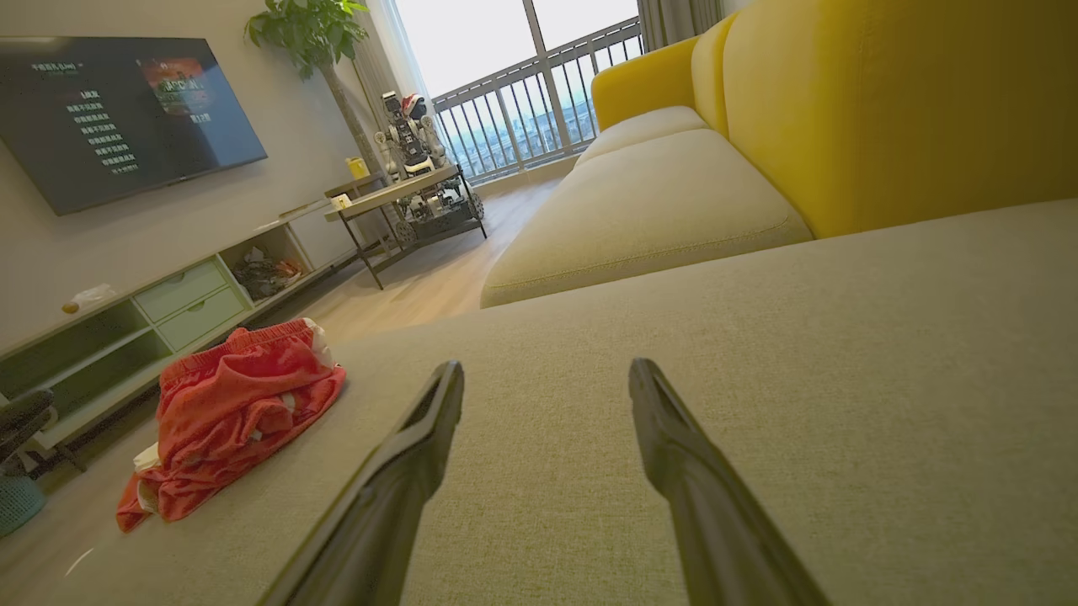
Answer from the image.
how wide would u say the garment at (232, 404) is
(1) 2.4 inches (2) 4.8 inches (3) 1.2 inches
2
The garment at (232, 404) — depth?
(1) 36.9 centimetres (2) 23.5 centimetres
1
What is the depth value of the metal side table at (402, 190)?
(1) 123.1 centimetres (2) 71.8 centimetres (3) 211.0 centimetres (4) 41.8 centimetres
3
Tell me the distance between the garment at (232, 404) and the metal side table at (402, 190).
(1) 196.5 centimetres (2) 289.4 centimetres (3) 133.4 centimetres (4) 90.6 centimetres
1
